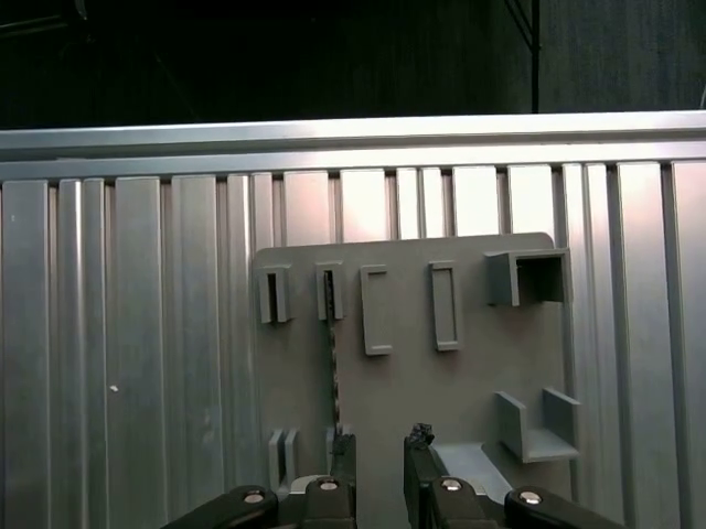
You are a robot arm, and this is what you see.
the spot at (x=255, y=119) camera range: 45 inches.
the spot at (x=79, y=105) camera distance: 45 inches.
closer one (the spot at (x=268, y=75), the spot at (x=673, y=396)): The spot at (x=673, y=396).
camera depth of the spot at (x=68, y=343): 12 inches.
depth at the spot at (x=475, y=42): 46 inches.
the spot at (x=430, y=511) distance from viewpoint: 4 inches.
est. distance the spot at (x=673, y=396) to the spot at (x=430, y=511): 11 inches.
